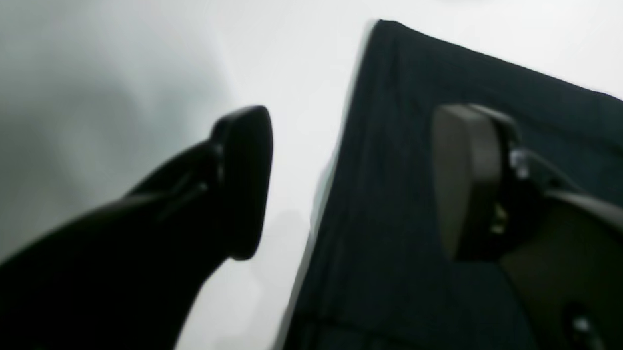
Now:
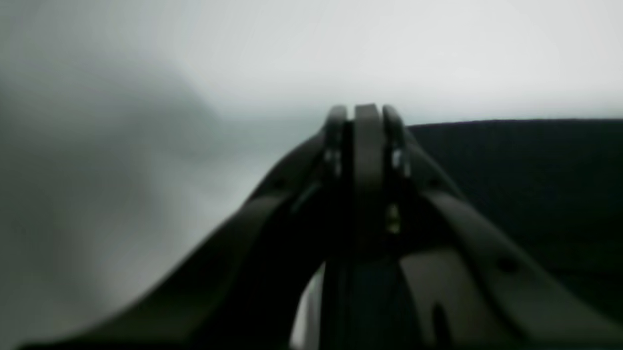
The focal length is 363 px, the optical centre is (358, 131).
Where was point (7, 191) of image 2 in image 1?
[24, 152]
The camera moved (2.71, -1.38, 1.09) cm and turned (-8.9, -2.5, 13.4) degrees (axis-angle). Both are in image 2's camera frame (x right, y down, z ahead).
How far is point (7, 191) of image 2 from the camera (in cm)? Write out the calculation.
In image 1: (24, 152)
Lens distortion: too large to triangulate
Depth by eye ≈ 22.7 cm
